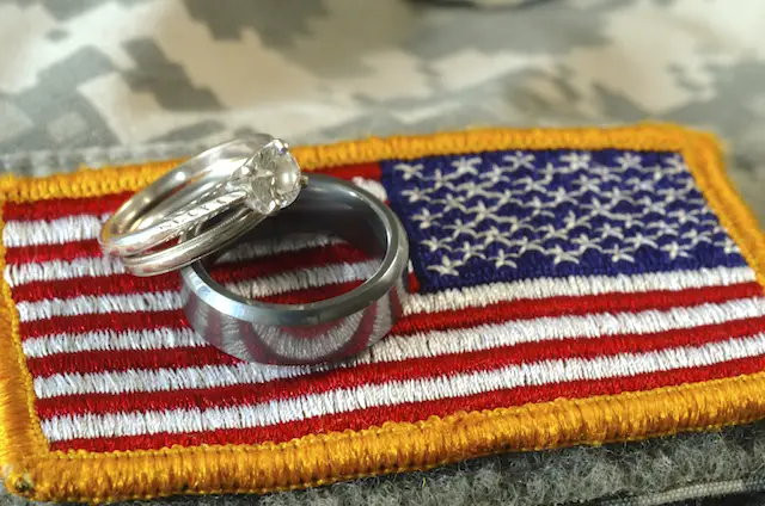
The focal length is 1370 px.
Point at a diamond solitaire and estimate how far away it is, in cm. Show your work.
Pixel: (202, 201)
Edges: (109, 253), (293, 158)
Size in the image = √((293 − 109)² + (253 − 158)²) = 207 px
Physical size ≈ 2.1 cm
Depth = focal length × physical size / size in the image = 1370 × 2.1 / 207 = 13.9 cm
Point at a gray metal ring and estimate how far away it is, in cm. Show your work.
Pixel: (314, 318)
Edges: (209, 341), (403, 232)
Size in the image = √((403 − 209)² + (341 − 232)²) = 223 px
Physical size ≈ 2.1 cm
Depth = focal length × physical size / size in the image = 1370 × 2.1 / 223 = 12.9 cm
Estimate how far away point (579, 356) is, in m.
0.136
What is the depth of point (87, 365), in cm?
13.1
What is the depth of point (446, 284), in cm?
14.1
